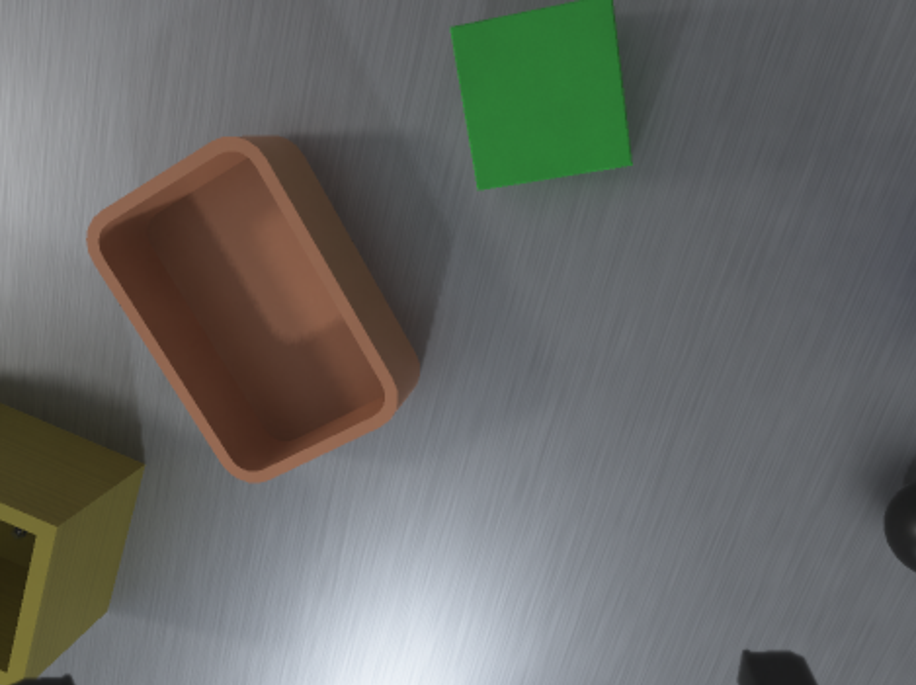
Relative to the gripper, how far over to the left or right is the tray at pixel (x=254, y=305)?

9.0 centimeters left

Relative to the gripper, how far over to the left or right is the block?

2.8 centimeters right

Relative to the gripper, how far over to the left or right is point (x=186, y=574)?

14.0 centimeters left

